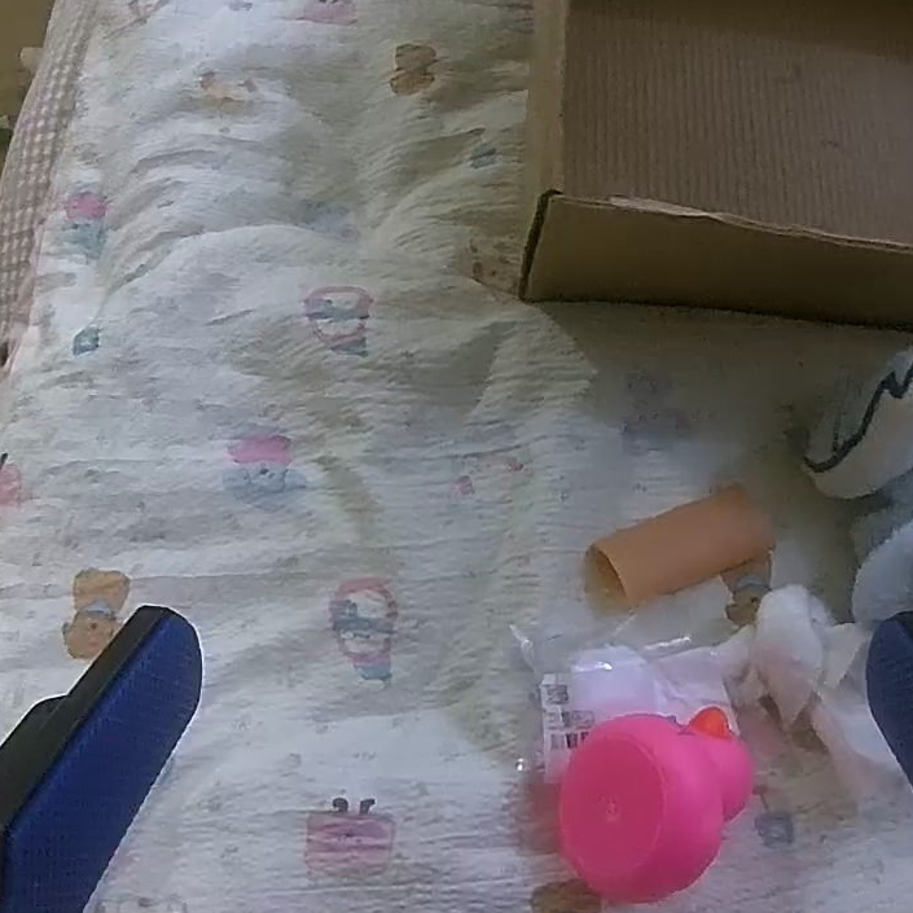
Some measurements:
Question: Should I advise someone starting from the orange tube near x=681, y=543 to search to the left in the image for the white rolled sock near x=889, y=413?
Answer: no

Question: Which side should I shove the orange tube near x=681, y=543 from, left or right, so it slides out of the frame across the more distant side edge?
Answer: right

